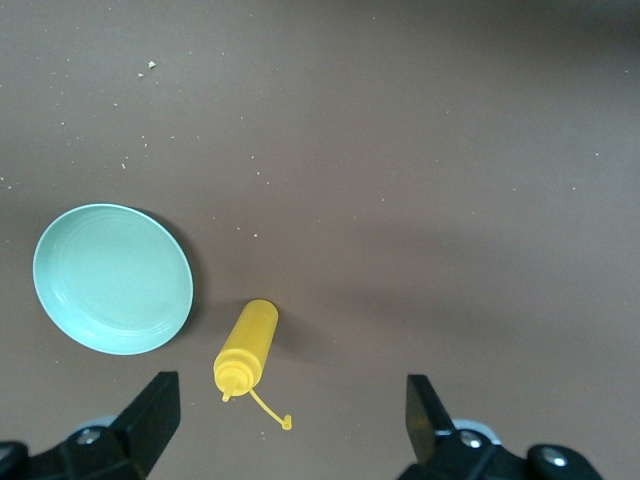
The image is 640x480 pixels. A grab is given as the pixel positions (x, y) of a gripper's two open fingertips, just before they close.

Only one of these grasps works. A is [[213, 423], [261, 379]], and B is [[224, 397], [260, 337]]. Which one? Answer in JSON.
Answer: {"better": "B", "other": "slips"}

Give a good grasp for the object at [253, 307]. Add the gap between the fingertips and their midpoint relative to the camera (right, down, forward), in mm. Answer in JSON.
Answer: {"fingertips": [[192, 356], [285, 369]], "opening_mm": 89, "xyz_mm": [-80, 116, 368]}

